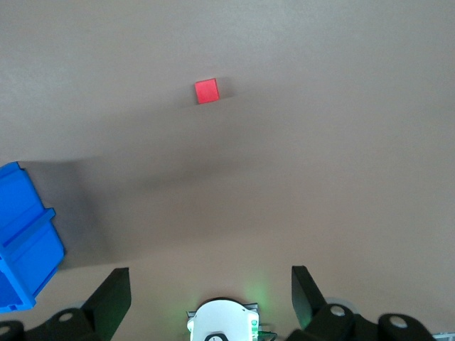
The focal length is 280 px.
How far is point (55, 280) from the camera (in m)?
0.68
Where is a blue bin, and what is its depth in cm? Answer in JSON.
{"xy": [30, 244], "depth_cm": 53.6}
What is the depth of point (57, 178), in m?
0.57
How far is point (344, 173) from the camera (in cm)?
55.5
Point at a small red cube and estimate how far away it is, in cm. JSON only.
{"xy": [207, 94], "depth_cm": 46.8}
